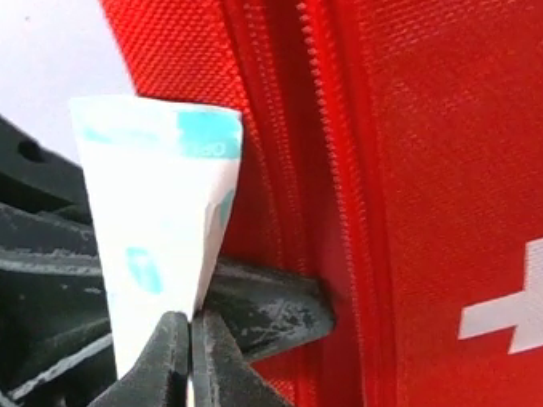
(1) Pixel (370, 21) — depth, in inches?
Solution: Estimated at 4.5 in.
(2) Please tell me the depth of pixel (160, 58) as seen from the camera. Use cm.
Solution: Roughly 12.3 cm.
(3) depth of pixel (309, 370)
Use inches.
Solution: Approximately 6.9 in.
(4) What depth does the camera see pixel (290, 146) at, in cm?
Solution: Somewhere near 13.3 cm.
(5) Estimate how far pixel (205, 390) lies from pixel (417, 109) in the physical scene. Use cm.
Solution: Around 6.1 cm, point to point.
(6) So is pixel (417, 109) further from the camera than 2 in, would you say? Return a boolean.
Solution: True
